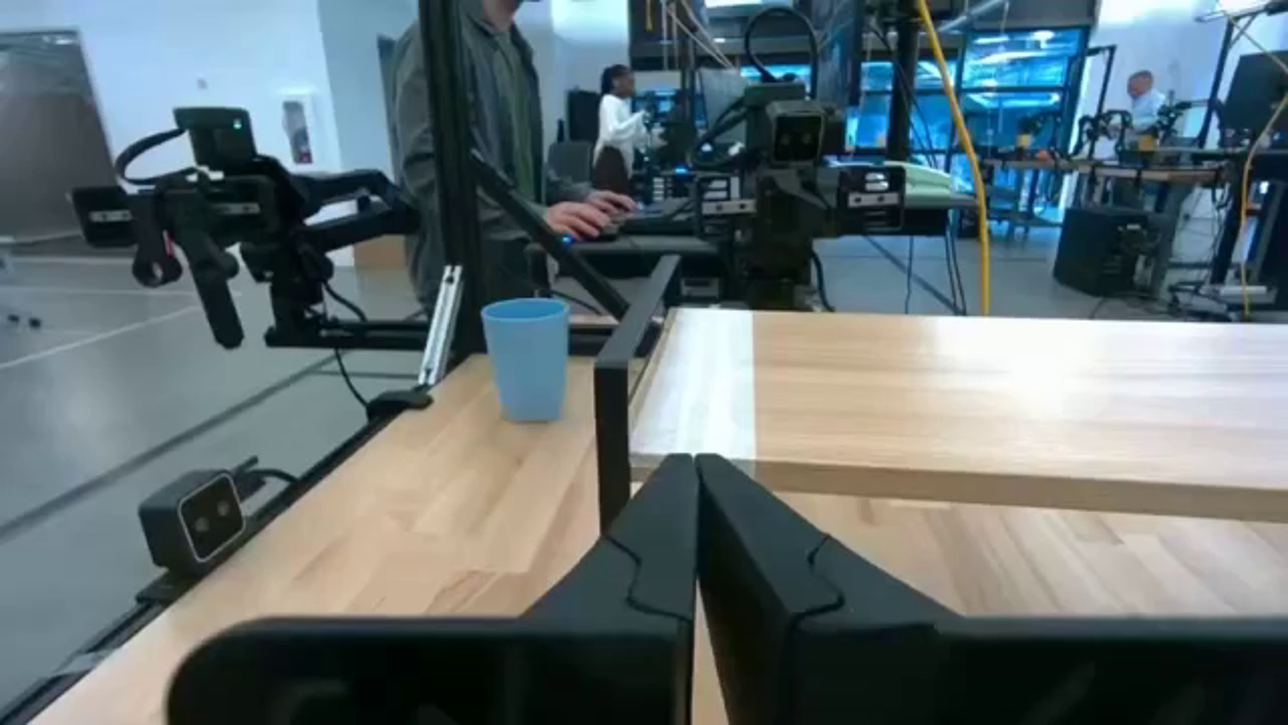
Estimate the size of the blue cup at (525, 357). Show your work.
Real size ≈ 12.0 cm
Endpoints: (525, 299), (525, 421)
Apparent size = 421 - 299 = 122 px
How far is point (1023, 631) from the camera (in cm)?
3.6
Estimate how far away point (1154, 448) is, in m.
0.216
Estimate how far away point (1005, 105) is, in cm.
477.3
